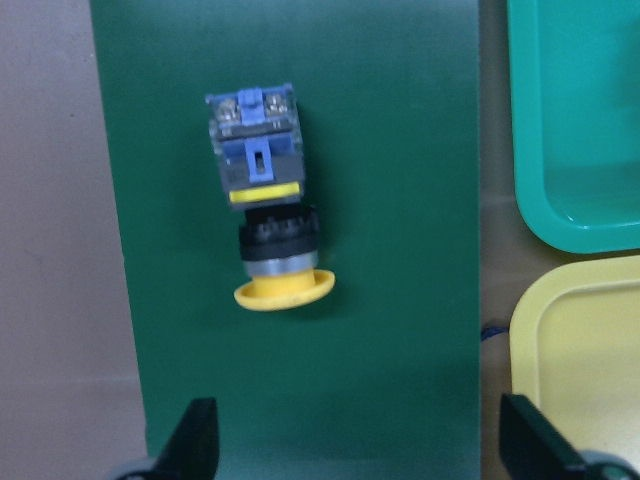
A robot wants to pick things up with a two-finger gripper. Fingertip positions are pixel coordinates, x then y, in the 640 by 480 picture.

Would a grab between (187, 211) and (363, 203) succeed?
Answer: Yes

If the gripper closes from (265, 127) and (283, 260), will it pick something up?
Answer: No

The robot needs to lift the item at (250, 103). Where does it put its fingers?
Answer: [[209, 208], [340, 181]]

